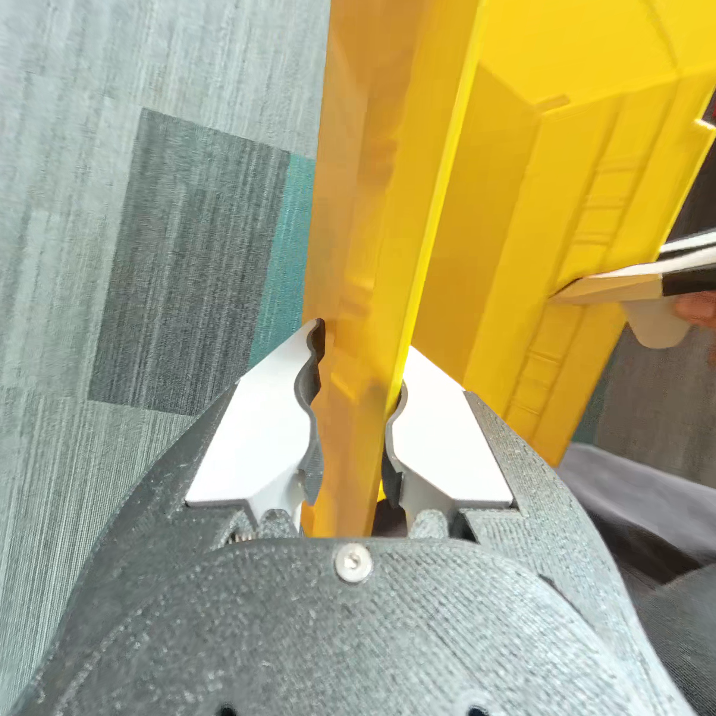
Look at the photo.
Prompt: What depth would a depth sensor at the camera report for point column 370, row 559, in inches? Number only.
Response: 2

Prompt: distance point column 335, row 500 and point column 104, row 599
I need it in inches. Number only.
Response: 4

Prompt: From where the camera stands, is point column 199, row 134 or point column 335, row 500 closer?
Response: point column 335, row 500

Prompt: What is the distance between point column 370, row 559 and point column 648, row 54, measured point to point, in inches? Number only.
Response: 11

